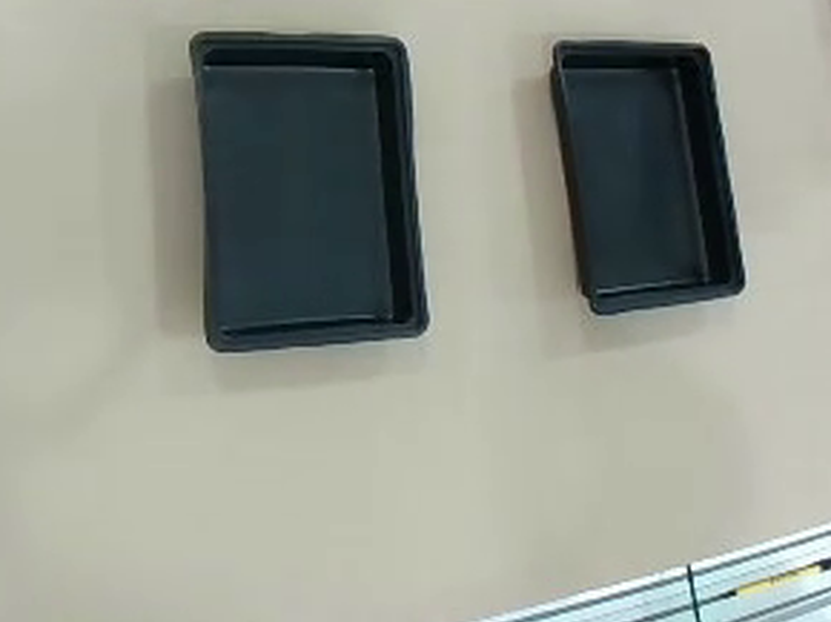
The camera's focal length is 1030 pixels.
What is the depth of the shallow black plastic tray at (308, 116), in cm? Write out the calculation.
Actual size ≈ 13.1 cm
Opposite edges: (204, 194), (413, 184)
Size in pixels = √((413 − 204)² + (194 − 184)²) = 209 px
Distance = focal length × actual size / size in pixels = 1030 × 13.1 / 209 = 64.6 cm
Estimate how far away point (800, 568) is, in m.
0.968
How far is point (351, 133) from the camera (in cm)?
65.3
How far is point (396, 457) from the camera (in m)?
0.663
